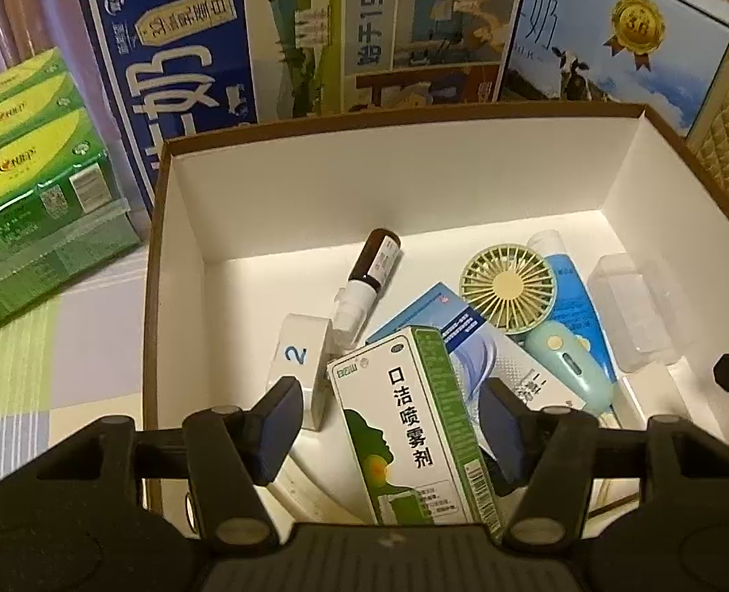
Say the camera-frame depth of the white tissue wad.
not in frame
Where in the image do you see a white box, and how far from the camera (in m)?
(621, 160), 0.359m
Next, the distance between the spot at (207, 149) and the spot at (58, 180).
approx. 0.113m
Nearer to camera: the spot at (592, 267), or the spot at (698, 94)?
the spot at (698, 94)
